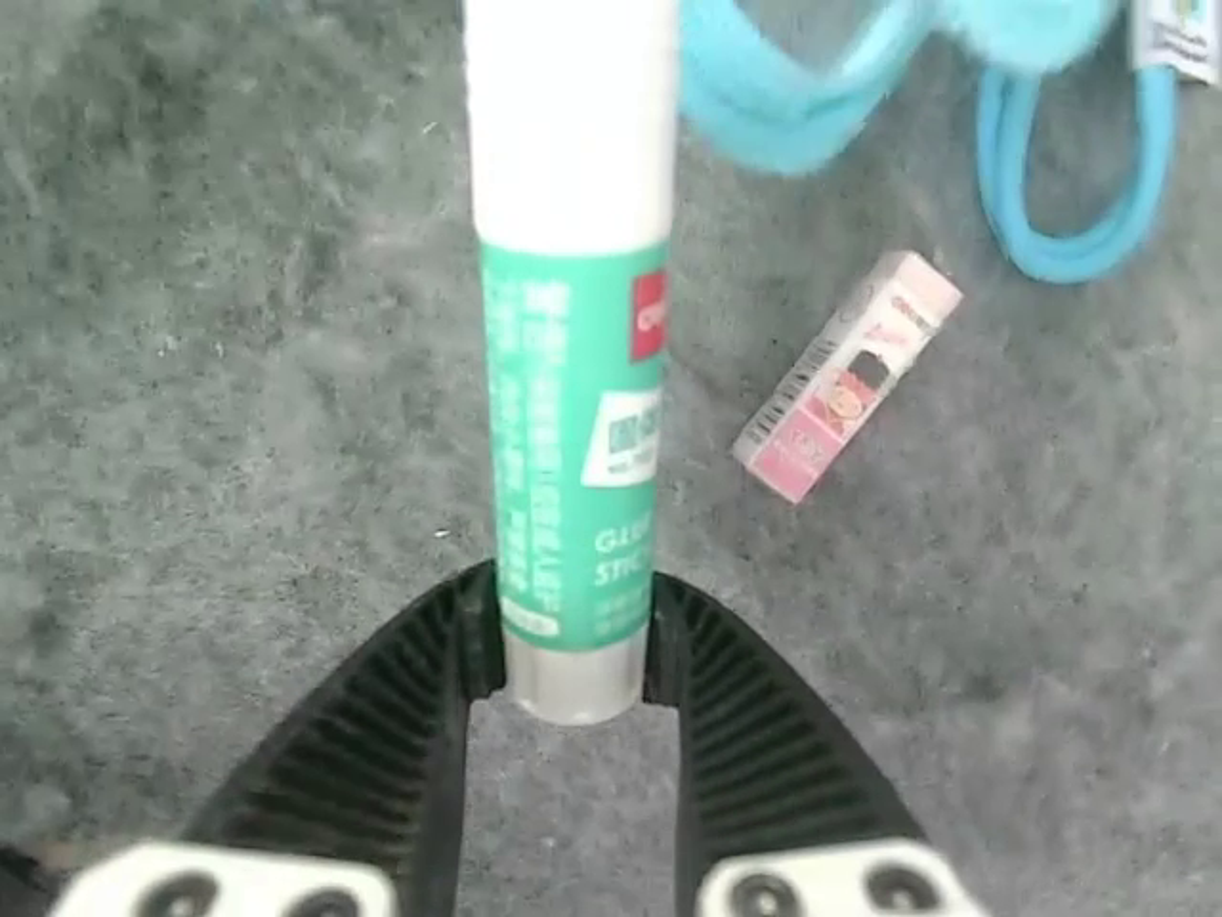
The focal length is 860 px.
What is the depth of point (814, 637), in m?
0.22
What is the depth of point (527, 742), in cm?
21.3
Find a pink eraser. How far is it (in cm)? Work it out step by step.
Position in the image: (846, 379)
Endpoints: (761, 480), (930, 265)
Size in pixels = √((930 - 761)² + (480 - 265)²) = 273 px
Physical size ≈ 5.9 cm
Depth = focal length × physical size / size in pixels = 860 × 5.9 / 273 = 18.6 cm
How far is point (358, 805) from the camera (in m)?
0.08
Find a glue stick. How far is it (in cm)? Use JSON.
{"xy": [571, 344], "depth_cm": 9.0}
